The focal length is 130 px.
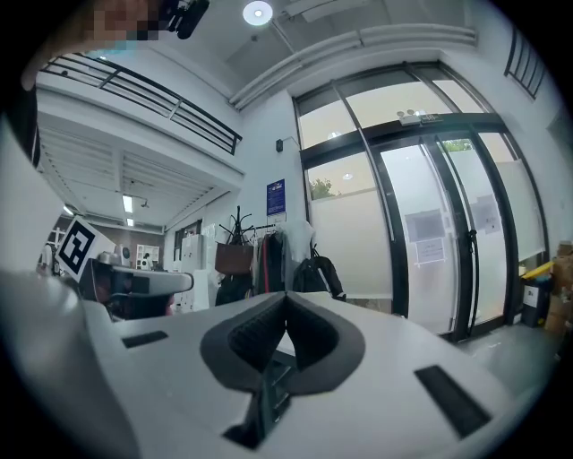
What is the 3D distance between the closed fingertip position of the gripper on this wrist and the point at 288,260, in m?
1.050

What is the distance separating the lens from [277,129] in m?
1.986

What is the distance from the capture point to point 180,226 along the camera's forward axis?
411.5 centimetres

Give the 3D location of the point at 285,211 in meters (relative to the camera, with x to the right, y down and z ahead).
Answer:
(-0.008, -0.190, 1.598)

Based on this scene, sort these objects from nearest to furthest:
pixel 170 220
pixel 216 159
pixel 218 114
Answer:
pixel 216 159 < pixel 218 114 < pixel 170 220

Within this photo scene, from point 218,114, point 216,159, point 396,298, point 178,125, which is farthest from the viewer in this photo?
point 218,114

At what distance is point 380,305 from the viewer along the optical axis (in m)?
1.179

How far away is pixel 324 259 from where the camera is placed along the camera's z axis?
1156 mm

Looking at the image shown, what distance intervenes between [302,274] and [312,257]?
0.569ft

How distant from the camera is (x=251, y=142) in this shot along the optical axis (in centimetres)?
230.5

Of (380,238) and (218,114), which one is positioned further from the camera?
(218,114)

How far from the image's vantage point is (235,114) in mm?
2654

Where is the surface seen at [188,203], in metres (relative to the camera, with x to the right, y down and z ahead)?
(-2.613, -0.621, 3.150)

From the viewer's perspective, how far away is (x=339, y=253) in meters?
1.518

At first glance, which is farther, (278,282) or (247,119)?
(247,119)

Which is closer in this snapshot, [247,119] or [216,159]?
[216,159]

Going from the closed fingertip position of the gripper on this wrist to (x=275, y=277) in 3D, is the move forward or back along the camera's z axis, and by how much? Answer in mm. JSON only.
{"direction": "forward", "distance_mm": 1045}

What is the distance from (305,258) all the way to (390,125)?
1987 millimetres

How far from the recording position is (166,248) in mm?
4597

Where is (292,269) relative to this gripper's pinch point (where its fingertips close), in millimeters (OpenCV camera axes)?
(63, 313, 1030)

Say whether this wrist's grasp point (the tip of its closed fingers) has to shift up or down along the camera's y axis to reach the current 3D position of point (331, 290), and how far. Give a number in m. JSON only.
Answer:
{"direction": "down", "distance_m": 0.451}

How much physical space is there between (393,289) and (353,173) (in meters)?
1.430

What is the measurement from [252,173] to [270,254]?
146.2 centimetres

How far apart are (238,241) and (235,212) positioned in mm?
977

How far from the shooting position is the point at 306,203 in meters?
1.761

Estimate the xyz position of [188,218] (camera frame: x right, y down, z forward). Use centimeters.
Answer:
(-289.5, -26.1, 351.4)

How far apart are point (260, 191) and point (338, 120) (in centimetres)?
170.4
